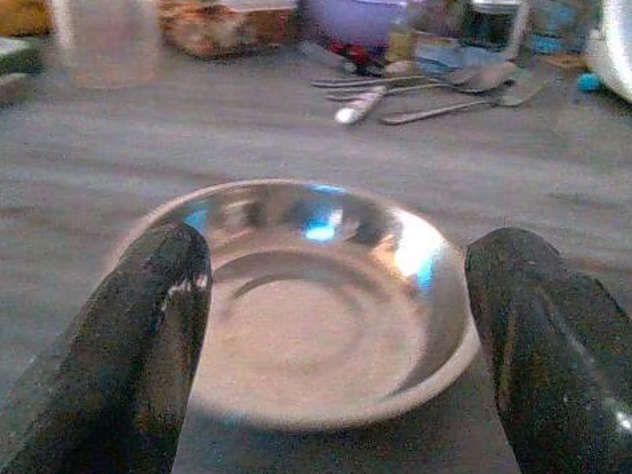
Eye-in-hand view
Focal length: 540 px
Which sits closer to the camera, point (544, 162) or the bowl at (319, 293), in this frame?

bowl at (319, 293)

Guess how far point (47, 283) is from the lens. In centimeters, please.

22

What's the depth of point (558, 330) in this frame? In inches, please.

3

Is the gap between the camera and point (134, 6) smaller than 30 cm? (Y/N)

N

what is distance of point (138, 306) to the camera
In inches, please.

3

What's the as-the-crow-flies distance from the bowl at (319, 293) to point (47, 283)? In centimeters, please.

11

